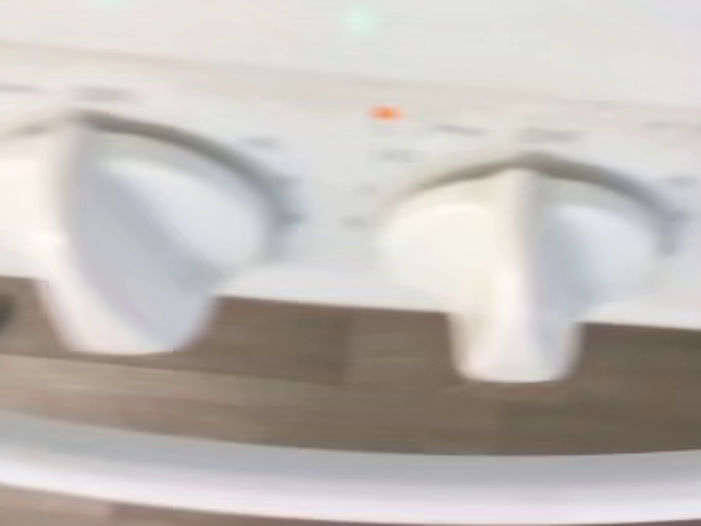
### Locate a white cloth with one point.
not in view

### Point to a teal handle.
no teal handle visible

